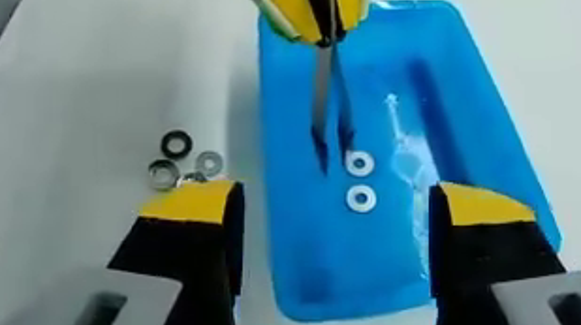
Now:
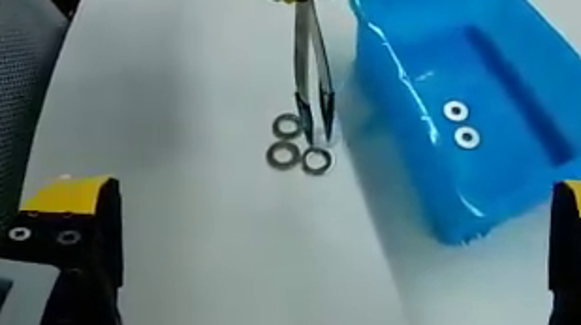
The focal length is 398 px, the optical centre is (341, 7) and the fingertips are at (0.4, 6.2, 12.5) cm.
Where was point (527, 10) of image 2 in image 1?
[475, 58]
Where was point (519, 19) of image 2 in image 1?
[466, 66]
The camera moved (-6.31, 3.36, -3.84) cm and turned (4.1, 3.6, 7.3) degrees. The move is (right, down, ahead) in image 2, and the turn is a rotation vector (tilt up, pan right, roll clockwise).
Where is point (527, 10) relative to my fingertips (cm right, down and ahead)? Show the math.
Same point in image 1: (475, 58)
Lens distortion: too large to triangulate
Depth by eye ≈ 25.6 cm
Right of the camera ≈ 12.9 cm
Down from the camera ≈ 0.2 cm
Offset = (right, down, depth) - fingertips = (12.9, 0.2, 25.6) - (0.4, 6.2, 12.5) = (12.5, -6.0, 13.1) cm
Between the fingers? no
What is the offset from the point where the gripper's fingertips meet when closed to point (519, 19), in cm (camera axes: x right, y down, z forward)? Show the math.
Same point in image 1: (466, 66)
Lens distortion: too large to triangulate
Depth by eye ≈ 26.3 cm
Right of the camera ≈ 12.7 cm
Down from the camera ≈ 0.9 cm
Offset = (right, down, depth) - fingertips = (12.7, 0.9, 26.3) - (0.4, 6.2, 12.5) = (12.3, -5.3, 13.8) cm
Between the fingers? no
